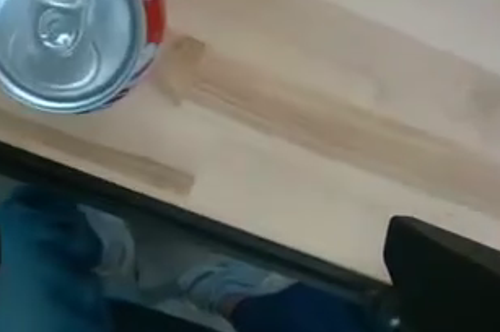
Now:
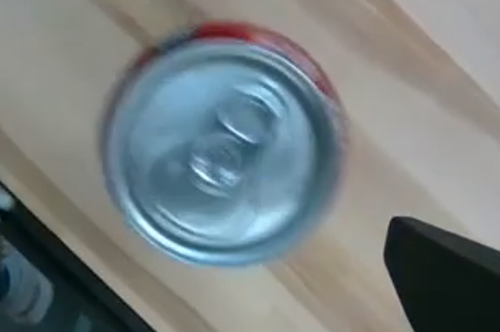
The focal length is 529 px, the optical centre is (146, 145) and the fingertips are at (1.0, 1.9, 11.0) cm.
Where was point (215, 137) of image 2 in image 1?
[46, 14]
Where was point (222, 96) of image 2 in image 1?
out of view
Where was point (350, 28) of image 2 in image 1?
out of view
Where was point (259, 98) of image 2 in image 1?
out of view
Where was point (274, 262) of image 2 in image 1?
[193, 93]
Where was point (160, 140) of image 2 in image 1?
[12, 35]
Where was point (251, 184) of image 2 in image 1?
[89, 36]
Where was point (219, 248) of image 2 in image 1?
[95, 91]
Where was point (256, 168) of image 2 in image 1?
[85, 23]
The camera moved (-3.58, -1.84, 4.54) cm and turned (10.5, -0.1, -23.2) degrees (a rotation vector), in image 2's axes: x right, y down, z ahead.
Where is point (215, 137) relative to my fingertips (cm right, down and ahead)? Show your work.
Match in image 1: (46, 14)
Lens distortion: small
Corrected for the turn = (46, 14) rotated by (-10.5, 0.1, 23.2) degrees = (89, 84)
Disparity in x = 89 − 215 = -126 px
Pixels from centre = 89 − 146 = -57 px
Depth = (focal length × move right − pixels from centre × move ahead) ÷ disparity = (529 × (-3.58) − (-57) × 4.54) ÷ (-126) = (-1893.82 − (-258.78)) ÷ (-126) = -1635.04 ÷ (-126) = 13.0 cm
Right of the camera = (x − centre x) × depth ÷ focal length = (215 − 146) × 13.0 ÷ 529 = 1.7 cm
Down from the camera = (y − centre y) × depth ÷ focal length = (137 − 145) × 13.0 ÷ 529 = -0.2 cm
From the fingertips = (right, down, depth) − fingertips = (1.7, -0.2, 13.0) − (1.0, 1.9, 11.0) = (0.7, -2.1, 2.0) cm
Between the fingers? no
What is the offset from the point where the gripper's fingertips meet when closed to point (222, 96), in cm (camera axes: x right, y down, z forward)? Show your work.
Match in image 1: out of view, so can't triangulate
Depth by eye ≈ 13.0 cm
Right of the camera = (x − centre x) × depth ÷ focal length = (222 − 146) × 13.0 ÷ 529 = 1.9 cm
Down from the camera = (y − centre y) × depth ÷ focal length = (96 − 145) × 13.0 ÷ 529 = -1.2 cm
From the fingertips = (right, down, depth) − fingertips = (1.9, -1.2, 13.0) − (1.0, 1.9, 11.0) = (0.9, -3.1, 2.0) cm
Between the fingers? no
